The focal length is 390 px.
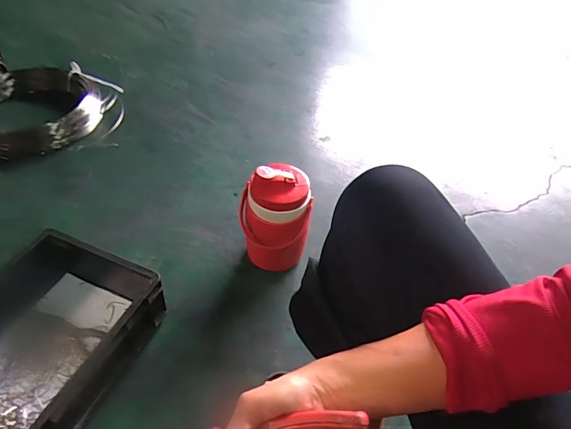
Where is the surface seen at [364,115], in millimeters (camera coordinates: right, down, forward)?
(265, -336, 1315)

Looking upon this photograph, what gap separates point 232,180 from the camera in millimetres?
997

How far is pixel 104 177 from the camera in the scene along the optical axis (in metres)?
0.957

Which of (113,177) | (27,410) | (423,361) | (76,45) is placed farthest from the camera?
(76,45)

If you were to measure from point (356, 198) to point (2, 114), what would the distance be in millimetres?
1138

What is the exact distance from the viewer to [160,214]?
2.886ft

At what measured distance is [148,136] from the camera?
111.7 centimetres

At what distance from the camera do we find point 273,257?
74.0cm

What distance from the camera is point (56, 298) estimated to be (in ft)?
2.325

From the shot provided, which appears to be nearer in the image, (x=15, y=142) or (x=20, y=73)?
(x=15, y=142)

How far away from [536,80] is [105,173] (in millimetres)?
1435

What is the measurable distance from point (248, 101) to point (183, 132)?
249mm

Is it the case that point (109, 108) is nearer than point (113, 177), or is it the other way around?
point (113, 177)

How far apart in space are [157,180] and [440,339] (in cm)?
80.6

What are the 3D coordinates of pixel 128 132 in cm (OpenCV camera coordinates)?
(-46.3, -24.0, 112.3)

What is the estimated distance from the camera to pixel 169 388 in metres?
0.610

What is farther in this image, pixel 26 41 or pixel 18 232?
pixel 26 41

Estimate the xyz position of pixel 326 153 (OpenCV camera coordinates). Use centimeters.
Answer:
(11.8, -17.7, 111.7)

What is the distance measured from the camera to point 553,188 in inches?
41.61

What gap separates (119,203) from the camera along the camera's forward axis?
2.869ft

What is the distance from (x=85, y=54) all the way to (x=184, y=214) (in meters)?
0.918

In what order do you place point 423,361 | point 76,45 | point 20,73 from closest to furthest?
1. point 423,361
2. point 20,73
3. point 76,45

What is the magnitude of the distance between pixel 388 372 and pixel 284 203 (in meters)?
0.398
